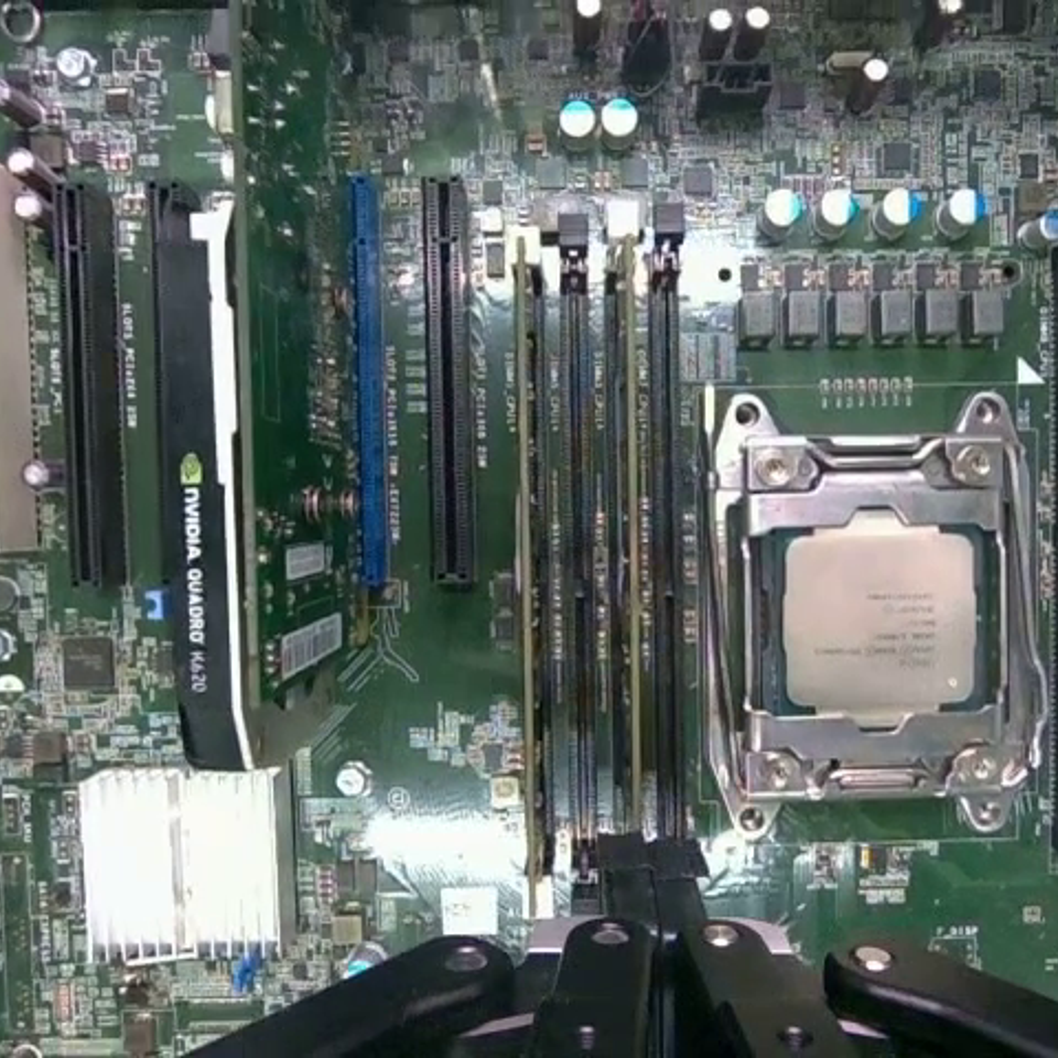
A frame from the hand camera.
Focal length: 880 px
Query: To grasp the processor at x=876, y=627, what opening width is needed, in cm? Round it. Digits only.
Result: 4
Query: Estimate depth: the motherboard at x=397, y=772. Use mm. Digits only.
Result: 204
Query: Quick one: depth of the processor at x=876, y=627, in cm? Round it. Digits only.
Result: 20
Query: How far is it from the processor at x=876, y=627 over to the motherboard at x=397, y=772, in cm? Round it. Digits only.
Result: 11
